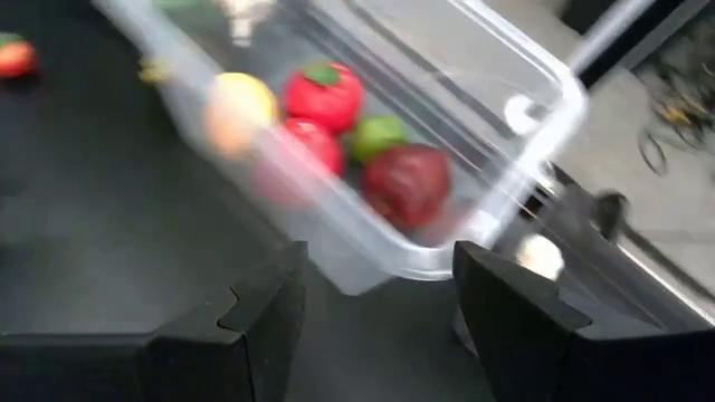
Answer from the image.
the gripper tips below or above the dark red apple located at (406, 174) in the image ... below
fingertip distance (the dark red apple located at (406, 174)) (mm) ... 170
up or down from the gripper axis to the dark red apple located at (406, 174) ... down
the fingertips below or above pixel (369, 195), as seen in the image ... below
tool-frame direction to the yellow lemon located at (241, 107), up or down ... up
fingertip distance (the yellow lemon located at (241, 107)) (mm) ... 105
